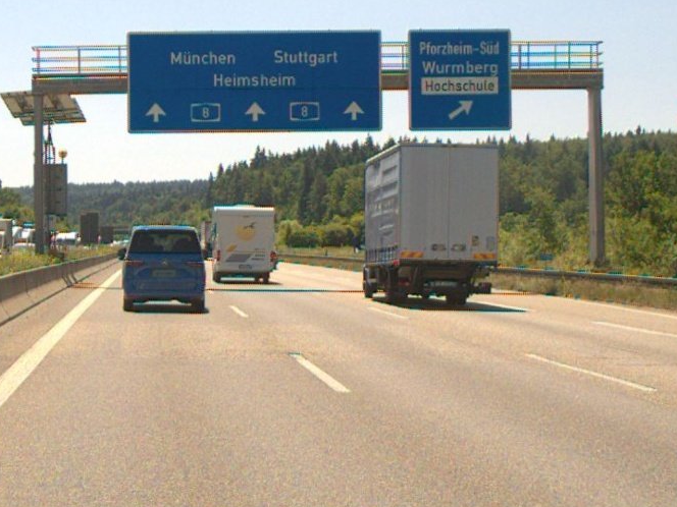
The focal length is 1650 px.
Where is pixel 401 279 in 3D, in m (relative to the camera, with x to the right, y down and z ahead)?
(1.62, 0.65, 43.75)

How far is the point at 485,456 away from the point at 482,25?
50.2 m

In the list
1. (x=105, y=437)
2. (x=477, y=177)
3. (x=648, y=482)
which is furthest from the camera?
(x=477, y=177)

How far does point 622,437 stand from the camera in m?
13.1

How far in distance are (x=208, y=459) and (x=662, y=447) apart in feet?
11.3

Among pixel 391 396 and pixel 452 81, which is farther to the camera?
pixel 452 81

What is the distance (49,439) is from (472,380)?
22.8ft

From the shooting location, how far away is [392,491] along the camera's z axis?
1006 cm

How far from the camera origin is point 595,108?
61.8 meters

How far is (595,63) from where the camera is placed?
6173 centimetres

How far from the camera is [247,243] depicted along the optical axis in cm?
6503

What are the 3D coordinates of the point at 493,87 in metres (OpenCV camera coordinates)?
(5.64, -5.83, 60.97)

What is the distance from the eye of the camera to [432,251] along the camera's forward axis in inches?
1617

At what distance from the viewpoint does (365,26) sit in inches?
2381

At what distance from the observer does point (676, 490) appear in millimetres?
10264

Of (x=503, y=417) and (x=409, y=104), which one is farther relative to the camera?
(x=409, y=104)

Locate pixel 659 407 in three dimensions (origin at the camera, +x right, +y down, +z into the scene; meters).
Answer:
(2.94, 1.36, 15.57)

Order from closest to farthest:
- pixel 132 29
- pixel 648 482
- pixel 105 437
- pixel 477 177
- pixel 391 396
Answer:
pixel 648 482
pixel 105 437
pixel 391 396
pixel 477 177
pixel 132 29

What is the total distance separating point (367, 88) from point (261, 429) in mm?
47780

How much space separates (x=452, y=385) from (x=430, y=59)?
1730 inches

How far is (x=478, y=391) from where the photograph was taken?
16.9 m

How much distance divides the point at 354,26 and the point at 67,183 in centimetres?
1402
